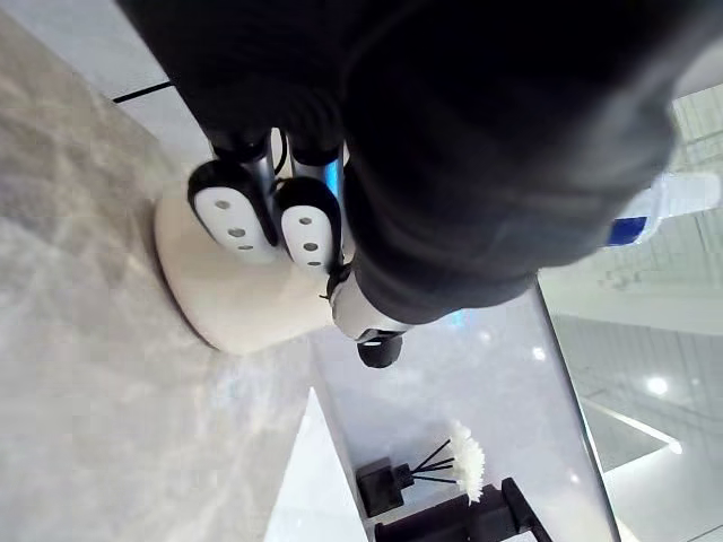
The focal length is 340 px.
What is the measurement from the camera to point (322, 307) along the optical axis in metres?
0.16

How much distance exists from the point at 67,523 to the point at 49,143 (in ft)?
0.31

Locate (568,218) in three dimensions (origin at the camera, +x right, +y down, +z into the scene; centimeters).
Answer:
(3.8, -1.3, 6.6)

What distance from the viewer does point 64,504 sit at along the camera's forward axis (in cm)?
6.7

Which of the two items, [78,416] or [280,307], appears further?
[280,307]

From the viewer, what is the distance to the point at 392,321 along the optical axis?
4.21 inches

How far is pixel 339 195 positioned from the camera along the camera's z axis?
0.355ft

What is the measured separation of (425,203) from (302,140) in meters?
0.04

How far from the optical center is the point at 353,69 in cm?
6.1

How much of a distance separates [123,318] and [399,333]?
0.09 metres

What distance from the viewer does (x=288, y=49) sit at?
0.06 metres

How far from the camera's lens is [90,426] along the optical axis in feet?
0.26

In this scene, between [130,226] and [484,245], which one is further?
[130,226]

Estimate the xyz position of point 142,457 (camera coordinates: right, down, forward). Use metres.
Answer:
(-0.060, 0.046, 0.092)

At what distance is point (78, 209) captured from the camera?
0.10 m

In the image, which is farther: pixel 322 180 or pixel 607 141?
pixel 322 180

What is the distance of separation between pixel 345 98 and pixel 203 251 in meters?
0.09

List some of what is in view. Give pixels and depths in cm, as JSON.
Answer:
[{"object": "cup", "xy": [225, 300], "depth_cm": 13.6}]
